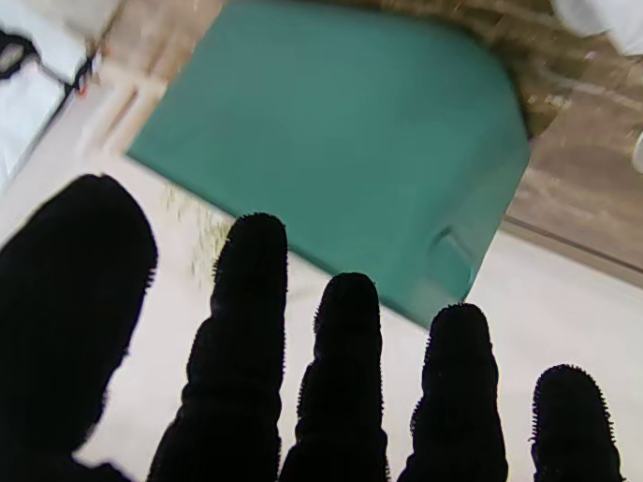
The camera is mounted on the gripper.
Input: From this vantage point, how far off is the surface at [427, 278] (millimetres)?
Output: 278 mm
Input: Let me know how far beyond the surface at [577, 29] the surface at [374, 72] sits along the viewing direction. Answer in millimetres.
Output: 44 mm
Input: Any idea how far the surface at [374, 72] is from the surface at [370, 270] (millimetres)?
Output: 108 mm
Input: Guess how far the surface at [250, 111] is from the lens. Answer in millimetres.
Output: 305 mm
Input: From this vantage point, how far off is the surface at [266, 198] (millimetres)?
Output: 272 mm
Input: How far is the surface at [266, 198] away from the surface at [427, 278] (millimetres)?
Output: 97 mm
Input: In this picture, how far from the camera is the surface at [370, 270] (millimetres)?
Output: 252 mm
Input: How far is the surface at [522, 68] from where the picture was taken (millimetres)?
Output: 282 mm
